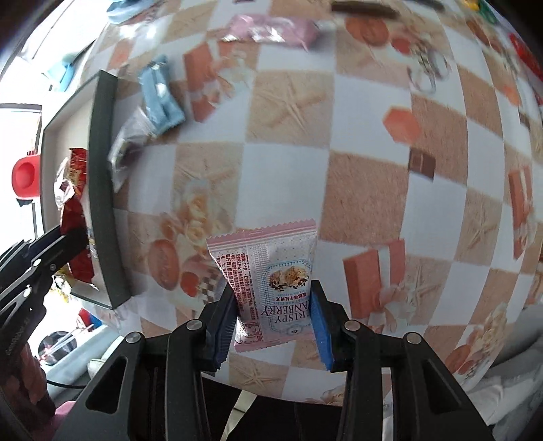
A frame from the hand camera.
whats closer to the camera the pink-and-white cranberry packet @ x=271, y=277 or the box @ x=101, y=189
Format: JSON
Answer:
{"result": "pink-and-white cranberry packet"}
Using depth, how far is the pink-and-white cranberry packet @ x=271, y=277 from the spot at x=125, y=326 (cm)? Format: JSON
Answer:
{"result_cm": 33.0}
Tell me the distance between the box @ x=101, y=189 and the spot at x=382, y=213. Give it in cm. Format: JSON
Answer:
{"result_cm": 32.1}
What's the 3D distance the spot at x=381, y=304 to the spot at x=131, y=138 (cm)? Format: JSON
Answer:
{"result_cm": 31.8}
Is it the case that the spot at x=125, y=326 is closer to the camera than the spot at x=428, y=105? Format: JSON
Answer:
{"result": false}
